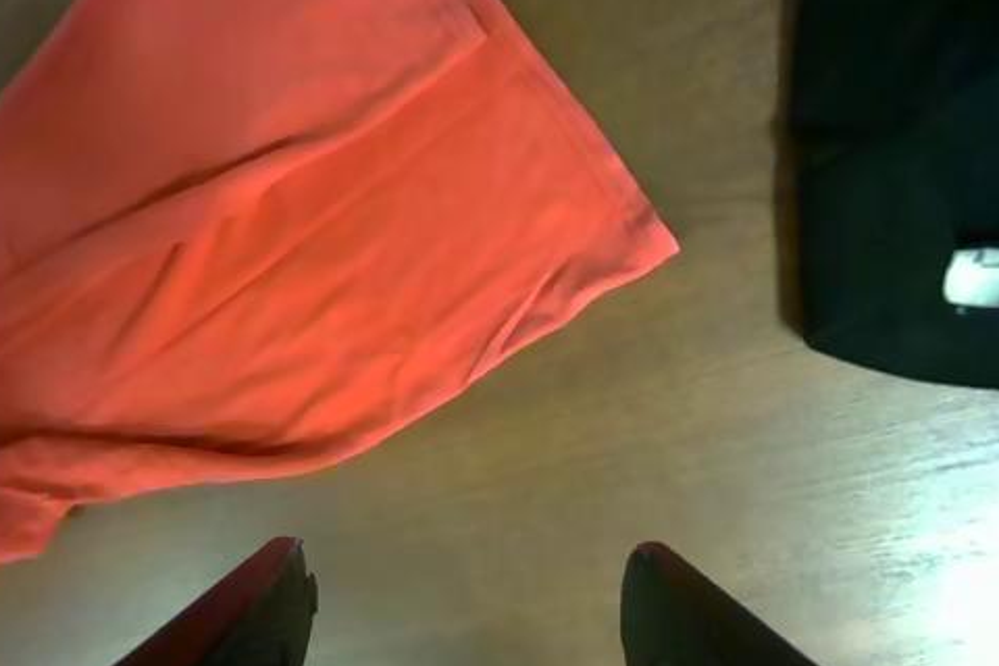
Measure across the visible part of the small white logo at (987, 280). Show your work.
Physical size ~ 2.7 cm
Opposite edges: (984, 248), (990, 306)
Size in the image = sqrt((990 - 984)**2 + (306 - 248)**2) = 58 px
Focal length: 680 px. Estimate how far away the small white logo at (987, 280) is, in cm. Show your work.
Distance from the camera = focal length * physical size / size in the image = 680 * 2.7 / 58 = 31.7 cm
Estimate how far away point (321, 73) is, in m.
0.38
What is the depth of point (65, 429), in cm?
45.0
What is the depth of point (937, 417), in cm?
32.6
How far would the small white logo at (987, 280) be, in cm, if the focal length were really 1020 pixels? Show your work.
Distance from the camera = focal length * physical size / size in the image = 1020 * 2.7 / 58 = 47.5 cm
